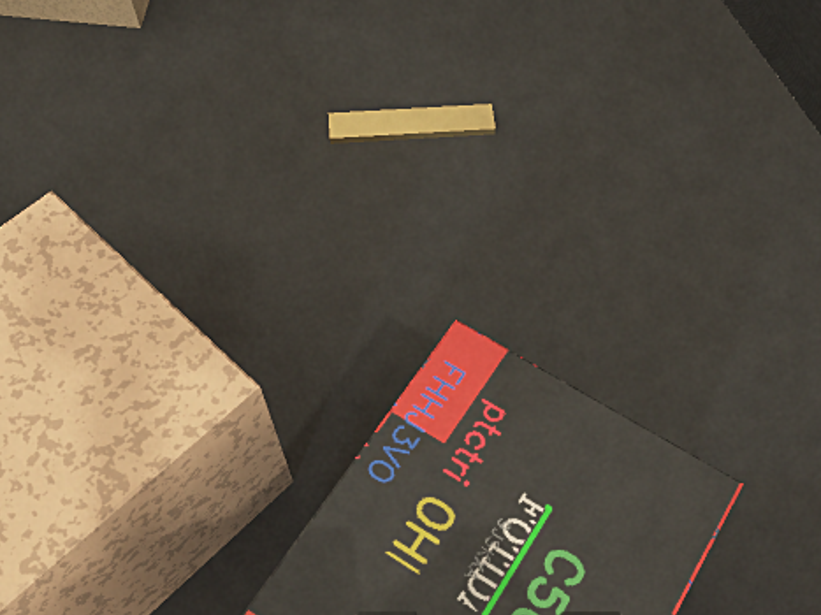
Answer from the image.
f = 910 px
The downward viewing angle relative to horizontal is 60 degrees.
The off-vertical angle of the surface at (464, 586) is 90 degrees.
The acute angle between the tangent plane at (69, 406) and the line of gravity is 90 degrees.
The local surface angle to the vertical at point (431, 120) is 90 degrees.
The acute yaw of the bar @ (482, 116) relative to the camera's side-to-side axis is 5 degrees.
